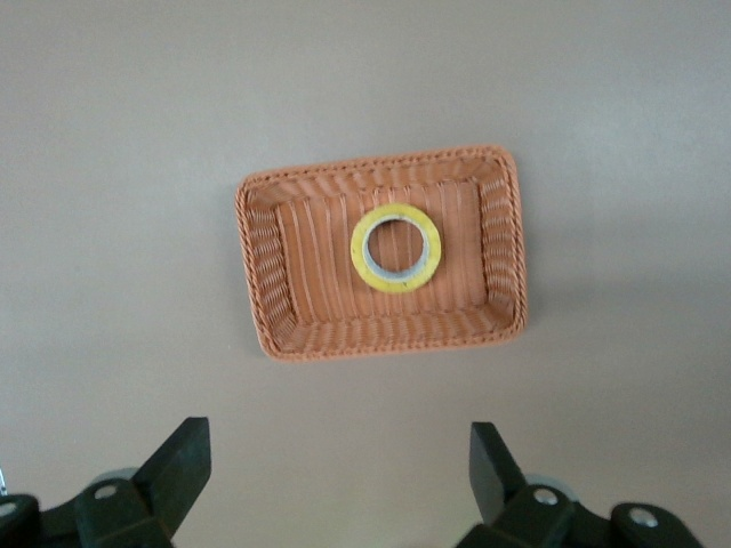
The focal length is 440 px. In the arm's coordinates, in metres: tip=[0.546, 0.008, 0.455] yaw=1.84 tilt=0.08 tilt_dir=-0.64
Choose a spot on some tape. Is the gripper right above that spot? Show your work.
Tape: at (384, 280)
Where the gripper would land: (380, 285)
Offset right in the image ≈ 0.005 m
Offset up in the image ≈ 0.006 m
Image right, in the arm's axes = (cos(yaw), sin(yaw)) = (cos(1.84), sin(1.84)) = (-0.266, 0.964)
Image up, in the arm's axes = (-sin(yaw), cos(yaw)) = (-0.964, -0.266)
Move = offset right × image right + offset up × image up = 0.005 × (-0.266, 0.964) + 0.006 × (-0.964, -0.266) = (-0.007, 0.003) m
Goal = tip + move = (0.546, 0.008) + (-0.007, 0.003) = (0.539, 0.011) m
Distance to move = √((-0.007)² + 0.003²) = 0.008 m
Lined up (within 0.02 m)? 0.008 < 0.02, so yes
